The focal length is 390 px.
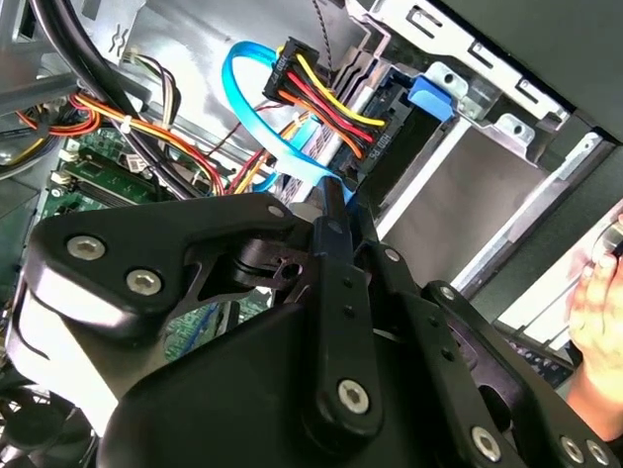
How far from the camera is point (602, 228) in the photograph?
14.12 inches

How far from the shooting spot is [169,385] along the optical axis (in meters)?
0.060

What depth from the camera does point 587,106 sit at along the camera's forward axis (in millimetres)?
133

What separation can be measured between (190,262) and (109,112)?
0.150 m

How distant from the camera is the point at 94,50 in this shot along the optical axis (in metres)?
0.181

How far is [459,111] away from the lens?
150mm

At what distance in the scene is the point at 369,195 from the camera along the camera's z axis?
6.67 inches

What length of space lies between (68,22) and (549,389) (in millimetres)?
218

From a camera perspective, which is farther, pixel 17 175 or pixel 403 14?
pixel 17 175

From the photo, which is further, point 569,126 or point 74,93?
point 74,93

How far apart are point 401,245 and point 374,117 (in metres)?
0.147

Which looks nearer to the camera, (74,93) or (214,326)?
(74,93)

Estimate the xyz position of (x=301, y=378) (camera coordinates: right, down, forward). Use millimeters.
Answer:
(-2, 26, 72)

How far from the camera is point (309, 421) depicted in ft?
0.206

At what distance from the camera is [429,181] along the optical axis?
0.291m

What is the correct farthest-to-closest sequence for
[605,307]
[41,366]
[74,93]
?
[605,307]
[74,93]
[41,366]

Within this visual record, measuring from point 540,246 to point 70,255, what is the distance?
0.538 ft

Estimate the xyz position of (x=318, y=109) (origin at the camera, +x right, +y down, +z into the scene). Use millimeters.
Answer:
(3, -48, 150)

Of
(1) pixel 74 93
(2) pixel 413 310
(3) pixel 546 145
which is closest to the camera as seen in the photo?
(2) pixel 413 310

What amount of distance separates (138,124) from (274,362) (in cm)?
17.5

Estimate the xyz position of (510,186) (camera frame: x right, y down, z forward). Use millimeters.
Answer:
(101, -24, 198)

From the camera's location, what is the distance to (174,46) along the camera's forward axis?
0.277 meters

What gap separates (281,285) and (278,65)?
88mm
